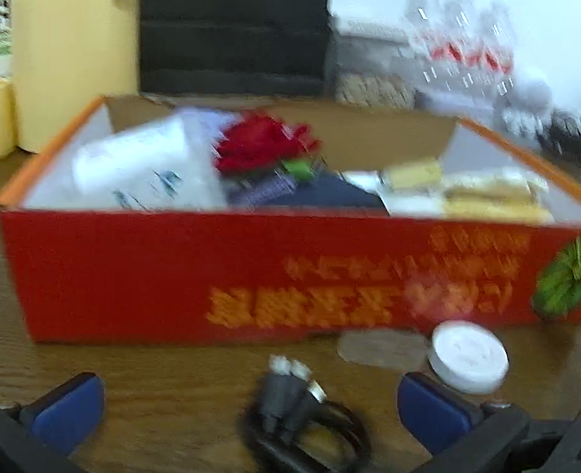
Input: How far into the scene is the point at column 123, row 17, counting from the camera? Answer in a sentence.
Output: Along the camera's viewing axis, the point at column 123, row 17 is 39.6 centimetres out.
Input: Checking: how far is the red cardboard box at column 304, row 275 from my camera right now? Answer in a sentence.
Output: The red cardboard box at column 304, row 275 lies at roughly 19.2 centimetres from the camera.
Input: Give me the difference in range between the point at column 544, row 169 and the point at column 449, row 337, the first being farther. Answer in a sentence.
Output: The point at column 544, row 169 is farther from the camera than the point at column 449, row 337 by 8.2 centimetres.
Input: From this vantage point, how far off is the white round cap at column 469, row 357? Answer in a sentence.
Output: The estimated depth of the white round cap at column 469, row 357 from the camera is 20.5 centimetres.
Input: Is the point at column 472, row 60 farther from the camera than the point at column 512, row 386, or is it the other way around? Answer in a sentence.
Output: Of the point at column 472, row 60 and the point at column 512, row 386, the one with the larger depth is the point at column 472, row 60.
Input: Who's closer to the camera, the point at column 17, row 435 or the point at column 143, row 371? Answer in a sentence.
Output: Comparing how far the point at column 17, row 435 and the point at column 143, row 371 are from the camera, the nearer is the point at column 17, row 435.
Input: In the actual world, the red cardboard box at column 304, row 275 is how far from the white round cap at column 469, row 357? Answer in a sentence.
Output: The white round cap at column 469, row 357 lies at a distance from the red cardboard box at column 304, row 275 of about 9.1 centimetres.
